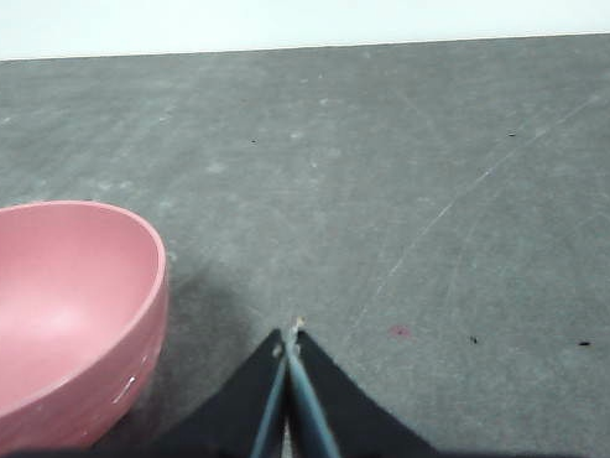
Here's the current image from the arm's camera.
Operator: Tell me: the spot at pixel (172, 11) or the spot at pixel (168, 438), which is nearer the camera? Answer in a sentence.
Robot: The nearer one is the spot at pixel (168, 438).
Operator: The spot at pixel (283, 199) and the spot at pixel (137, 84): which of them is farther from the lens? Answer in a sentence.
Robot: The spot at pixel (137, 84) is further away.
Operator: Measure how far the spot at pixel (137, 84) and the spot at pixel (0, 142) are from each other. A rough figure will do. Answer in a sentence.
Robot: I get 180 mm.
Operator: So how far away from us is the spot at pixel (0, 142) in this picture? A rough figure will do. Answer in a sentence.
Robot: That's 557 mm.
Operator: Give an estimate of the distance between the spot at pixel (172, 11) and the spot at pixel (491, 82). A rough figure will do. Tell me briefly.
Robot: 430 mm or so.
